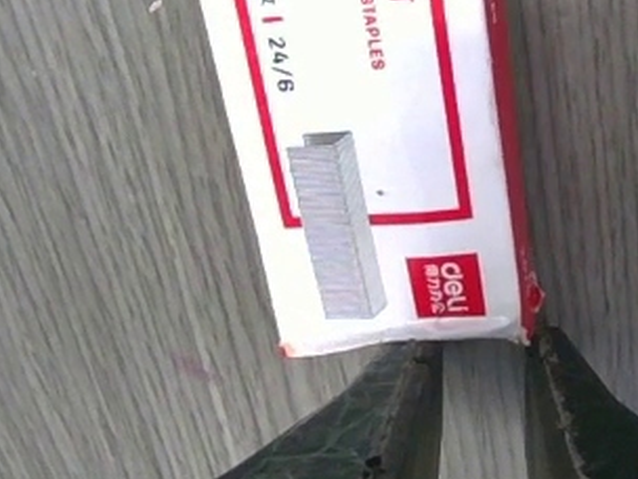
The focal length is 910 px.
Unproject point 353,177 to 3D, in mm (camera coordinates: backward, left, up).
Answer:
(-119, -5, 8)

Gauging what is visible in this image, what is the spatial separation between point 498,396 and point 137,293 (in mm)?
64

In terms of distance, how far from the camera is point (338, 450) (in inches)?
3.62

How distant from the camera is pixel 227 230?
15.2 cm

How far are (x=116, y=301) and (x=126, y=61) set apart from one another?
0.044m

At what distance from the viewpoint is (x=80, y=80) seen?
0.147 metres

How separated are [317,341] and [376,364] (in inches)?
0.50

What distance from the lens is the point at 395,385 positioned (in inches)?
4.41

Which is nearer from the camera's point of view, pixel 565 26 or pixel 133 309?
pixel 565 26

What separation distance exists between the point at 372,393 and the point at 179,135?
0.058 metres

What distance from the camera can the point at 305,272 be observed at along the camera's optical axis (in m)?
0.127

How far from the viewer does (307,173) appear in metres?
0.120

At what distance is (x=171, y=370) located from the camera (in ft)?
0.556

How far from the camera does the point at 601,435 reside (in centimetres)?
9.0

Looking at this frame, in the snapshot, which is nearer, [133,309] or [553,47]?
[553,47]

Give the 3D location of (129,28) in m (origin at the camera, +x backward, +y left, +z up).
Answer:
(-0.141, 0.027, 0.031)

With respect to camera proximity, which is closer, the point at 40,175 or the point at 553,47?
the point at 553,47

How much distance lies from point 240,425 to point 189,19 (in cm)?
7.4

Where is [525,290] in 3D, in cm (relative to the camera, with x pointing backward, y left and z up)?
(-12.1, -2.8, -0.7)

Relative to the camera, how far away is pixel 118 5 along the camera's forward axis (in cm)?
14.0

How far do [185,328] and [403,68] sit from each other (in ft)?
0.237
